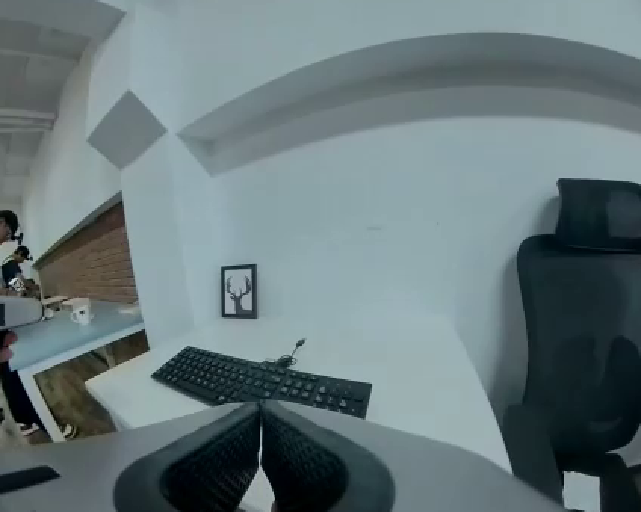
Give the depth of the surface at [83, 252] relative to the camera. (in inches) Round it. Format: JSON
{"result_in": 53}
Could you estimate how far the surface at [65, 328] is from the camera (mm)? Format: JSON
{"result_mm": 669}
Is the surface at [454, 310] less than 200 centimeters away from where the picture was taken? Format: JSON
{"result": true}
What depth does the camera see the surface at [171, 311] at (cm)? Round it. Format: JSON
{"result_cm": 73}
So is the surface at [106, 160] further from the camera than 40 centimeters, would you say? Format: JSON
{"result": true}
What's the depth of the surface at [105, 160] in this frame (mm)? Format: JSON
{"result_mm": 911}
